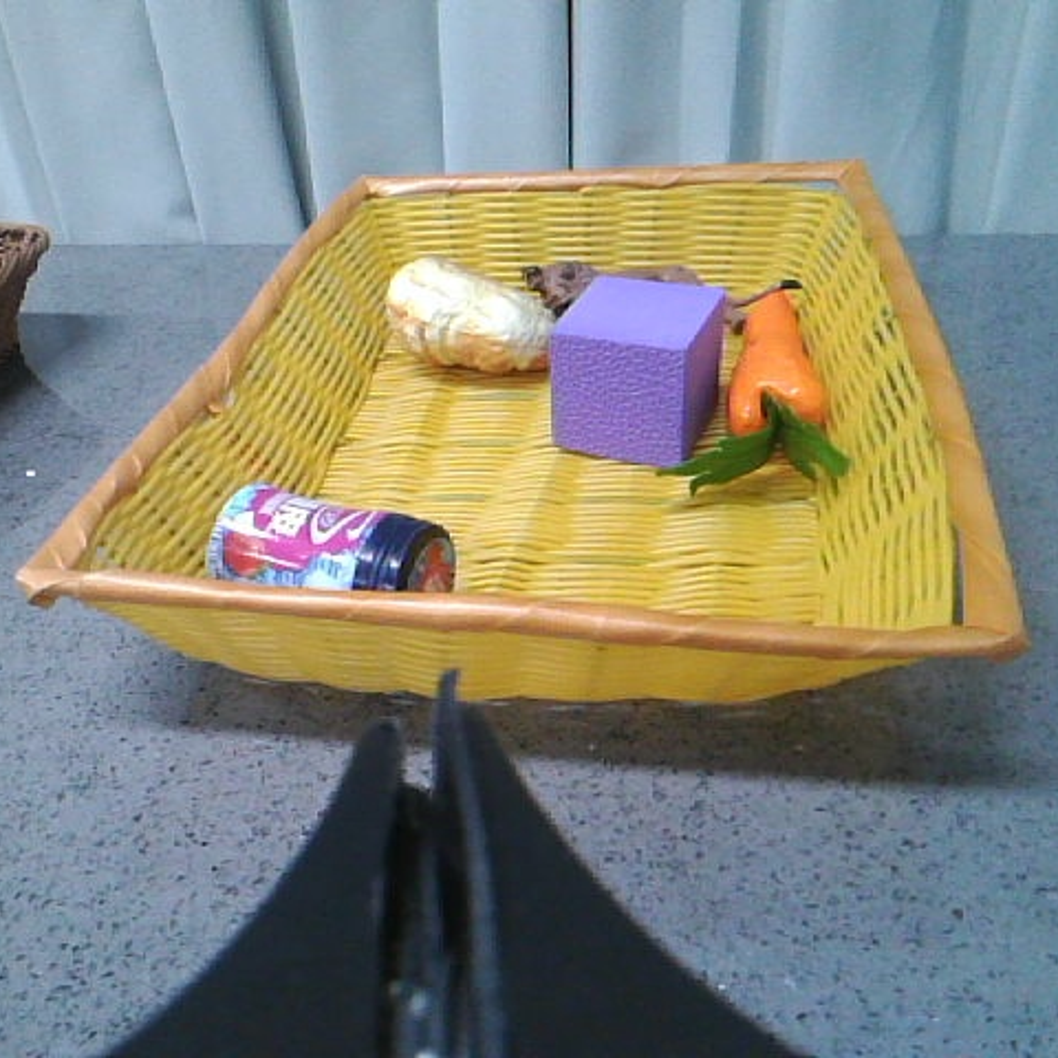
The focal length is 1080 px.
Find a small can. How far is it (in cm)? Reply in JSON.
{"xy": [285, 538], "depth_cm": 37.1}
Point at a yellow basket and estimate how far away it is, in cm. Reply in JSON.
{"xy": [607, 585], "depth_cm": 40.9}
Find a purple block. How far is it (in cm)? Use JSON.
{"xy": [638, 347], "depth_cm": 44.6}
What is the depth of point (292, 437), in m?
0.50
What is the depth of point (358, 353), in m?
0.57
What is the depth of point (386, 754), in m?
0.10
